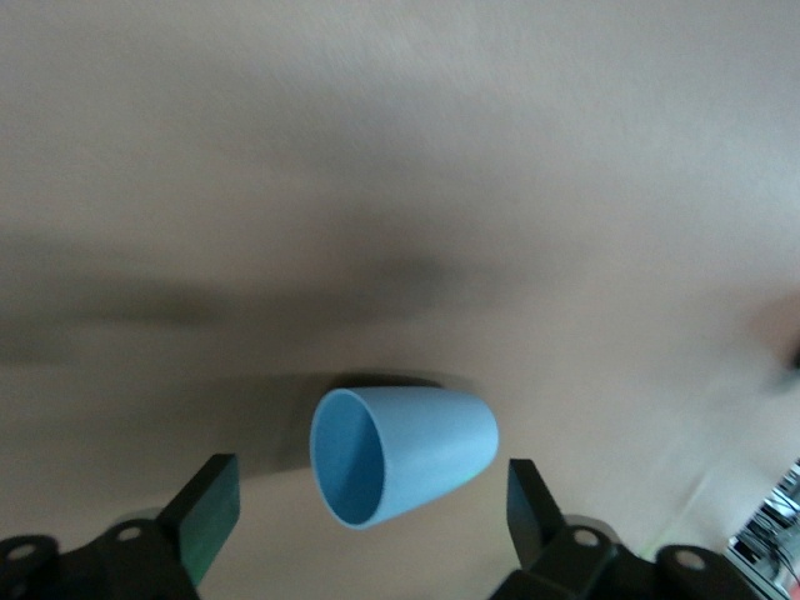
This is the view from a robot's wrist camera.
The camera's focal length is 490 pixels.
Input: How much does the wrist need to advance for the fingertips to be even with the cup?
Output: 0.085 m
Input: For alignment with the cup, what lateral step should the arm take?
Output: right: 0.005 m
